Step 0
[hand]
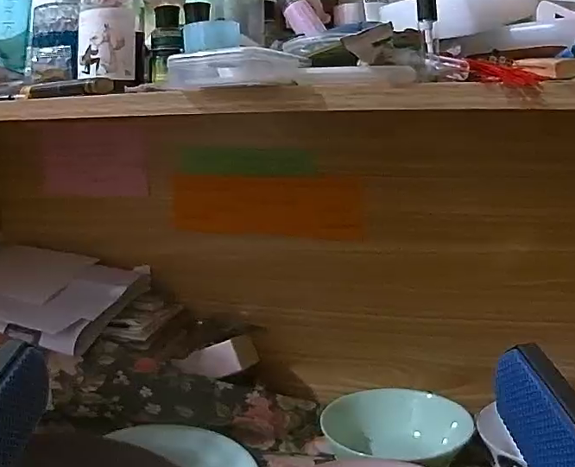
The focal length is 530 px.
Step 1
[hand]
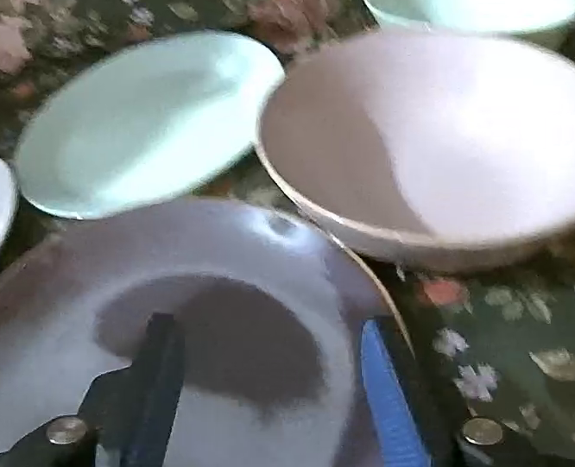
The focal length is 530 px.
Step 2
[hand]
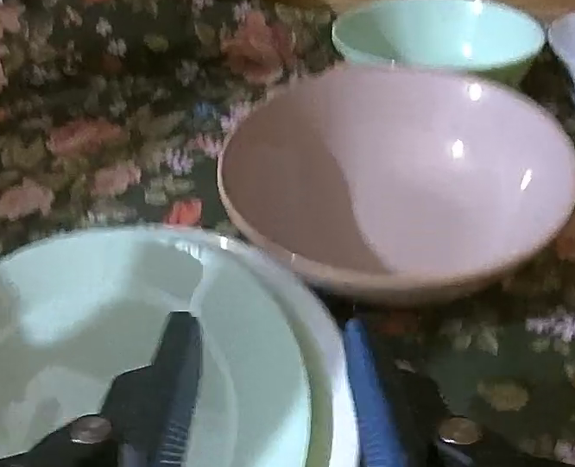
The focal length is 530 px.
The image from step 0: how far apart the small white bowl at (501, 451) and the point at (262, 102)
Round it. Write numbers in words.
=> thirty-six centimetres
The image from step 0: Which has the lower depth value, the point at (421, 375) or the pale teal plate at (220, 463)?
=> the pale teal plate at (220, 463)
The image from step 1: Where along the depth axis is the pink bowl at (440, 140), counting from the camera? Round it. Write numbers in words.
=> twenty-six centimetres
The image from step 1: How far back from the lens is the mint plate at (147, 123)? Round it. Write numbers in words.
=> thirty-four centimetres
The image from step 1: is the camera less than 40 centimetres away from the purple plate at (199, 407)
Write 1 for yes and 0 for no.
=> 1
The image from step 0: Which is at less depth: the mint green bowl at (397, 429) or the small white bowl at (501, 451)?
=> the small white bowl
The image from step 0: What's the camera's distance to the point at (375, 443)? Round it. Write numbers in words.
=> fifty-two centimetres
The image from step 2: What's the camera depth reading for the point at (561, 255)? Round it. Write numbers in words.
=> twenty-four centimetres
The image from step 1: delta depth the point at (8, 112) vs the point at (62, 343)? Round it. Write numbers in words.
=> seventeen centimetres
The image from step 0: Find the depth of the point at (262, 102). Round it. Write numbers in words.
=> thirty centimetres
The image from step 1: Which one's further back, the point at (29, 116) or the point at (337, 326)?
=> the point at (29, 116)
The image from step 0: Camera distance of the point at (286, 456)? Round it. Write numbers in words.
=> fifty centimetres
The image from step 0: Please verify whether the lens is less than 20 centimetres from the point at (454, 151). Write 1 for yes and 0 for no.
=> 0
